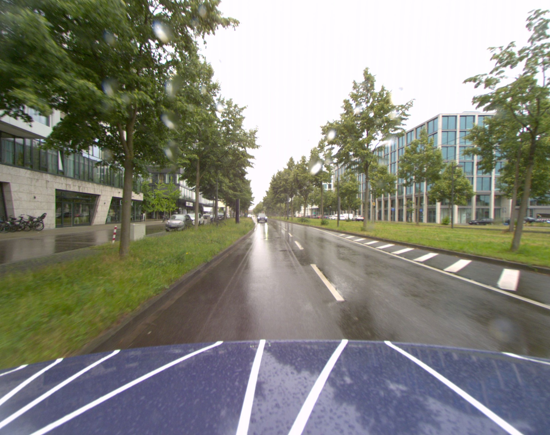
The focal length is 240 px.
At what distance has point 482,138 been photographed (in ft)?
63.4

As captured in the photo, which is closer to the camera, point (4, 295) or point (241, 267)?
point (4, 295)

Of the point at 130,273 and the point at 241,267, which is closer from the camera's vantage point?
the point at 130,273

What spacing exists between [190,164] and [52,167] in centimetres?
1620

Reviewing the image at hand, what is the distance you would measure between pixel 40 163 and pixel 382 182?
3921cm

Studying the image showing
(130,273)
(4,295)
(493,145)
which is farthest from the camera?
(493,145)

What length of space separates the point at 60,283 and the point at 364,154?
15325mm

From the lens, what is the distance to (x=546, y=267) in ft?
20.5

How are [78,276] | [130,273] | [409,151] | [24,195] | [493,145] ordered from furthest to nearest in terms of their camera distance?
[409,151]
[493,145]
[24,195]
[130,273]
[78,276]

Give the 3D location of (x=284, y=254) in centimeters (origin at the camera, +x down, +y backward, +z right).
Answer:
(142, -932, 34)

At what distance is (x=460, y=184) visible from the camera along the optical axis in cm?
3755

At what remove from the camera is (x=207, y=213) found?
69643mm

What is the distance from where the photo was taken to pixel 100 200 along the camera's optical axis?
2609 cm

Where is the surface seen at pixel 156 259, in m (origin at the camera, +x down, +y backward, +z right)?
(1.27, -7.14, -3.58)

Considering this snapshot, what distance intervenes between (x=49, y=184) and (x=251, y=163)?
17014 millimetres

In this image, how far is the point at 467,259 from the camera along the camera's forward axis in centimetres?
791

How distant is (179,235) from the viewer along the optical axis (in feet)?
40.2

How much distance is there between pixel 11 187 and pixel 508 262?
26.6m

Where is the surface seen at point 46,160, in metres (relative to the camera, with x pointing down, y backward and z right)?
(-4.66, -19.17, -18.93)

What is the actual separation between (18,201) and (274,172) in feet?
118

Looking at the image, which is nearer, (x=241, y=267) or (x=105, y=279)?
(x=105, y=279)

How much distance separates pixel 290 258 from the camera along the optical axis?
8.58m

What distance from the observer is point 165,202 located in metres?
45.9
